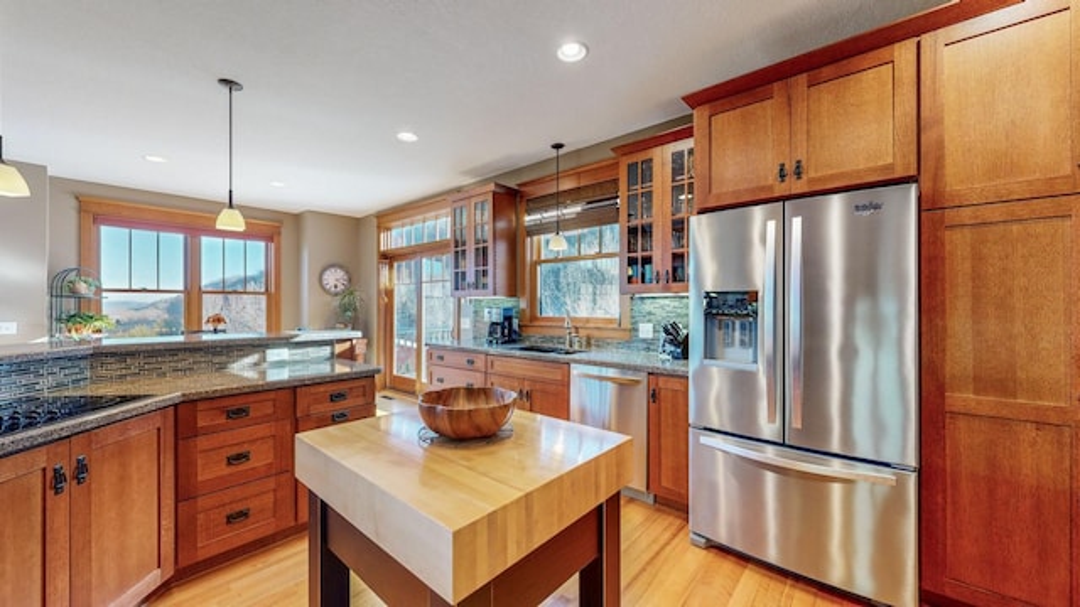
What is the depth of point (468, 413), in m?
1.202
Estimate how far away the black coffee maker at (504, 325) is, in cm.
421.9
